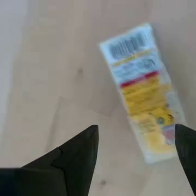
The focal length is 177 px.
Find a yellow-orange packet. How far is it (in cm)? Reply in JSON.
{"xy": [142, 93], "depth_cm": 12.1}
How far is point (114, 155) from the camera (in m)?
0.139
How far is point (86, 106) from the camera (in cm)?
13.8
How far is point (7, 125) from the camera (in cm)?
15.5
